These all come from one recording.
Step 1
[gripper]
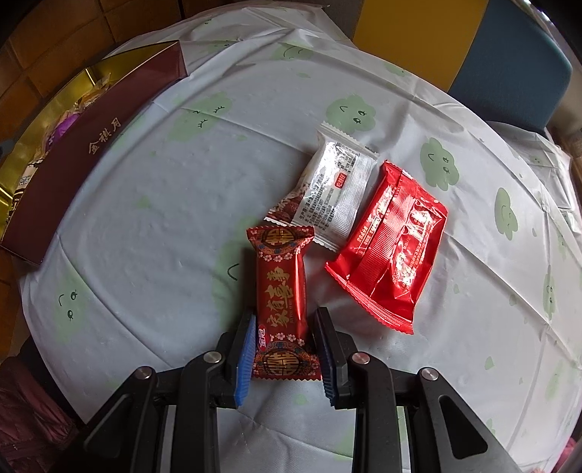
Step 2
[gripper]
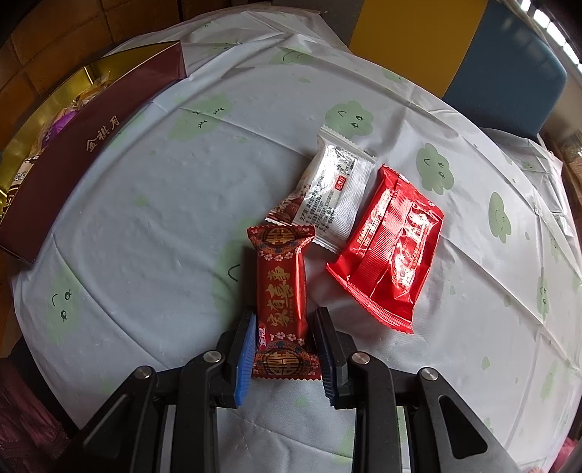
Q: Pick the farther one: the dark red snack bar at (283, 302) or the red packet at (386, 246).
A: red packet
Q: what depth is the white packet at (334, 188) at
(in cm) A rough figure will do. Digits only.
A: 14
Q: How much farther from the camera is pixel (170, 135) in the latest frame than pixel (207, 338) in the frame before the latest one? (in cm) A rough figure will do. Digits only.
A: 5
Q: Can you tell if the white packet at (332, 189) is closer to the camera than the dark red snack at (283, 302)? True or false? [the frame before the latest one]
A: false
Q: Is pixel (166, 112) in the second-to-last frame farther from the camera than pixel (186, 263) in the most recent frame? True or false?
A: true
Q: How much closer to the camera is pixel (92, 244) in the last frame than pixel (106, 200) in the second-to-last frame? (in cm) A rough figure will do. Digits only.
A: 2
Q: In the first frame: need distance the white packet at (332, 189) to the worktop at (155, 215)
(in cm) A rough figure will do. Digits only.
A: 12
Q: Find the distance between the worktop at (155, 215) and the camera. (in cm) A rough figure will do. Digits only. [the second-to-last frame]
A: 14
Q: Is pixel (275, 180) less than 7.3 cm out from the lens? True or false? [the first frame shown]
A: false
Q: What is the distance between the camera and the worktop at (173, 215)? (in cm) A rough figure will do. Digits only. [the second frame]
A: 14
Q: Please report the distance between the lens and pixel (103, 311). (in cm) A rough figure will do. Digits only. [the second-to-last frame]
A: 11
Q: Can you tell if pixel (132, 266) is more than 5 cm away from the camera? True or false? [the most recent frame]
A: true
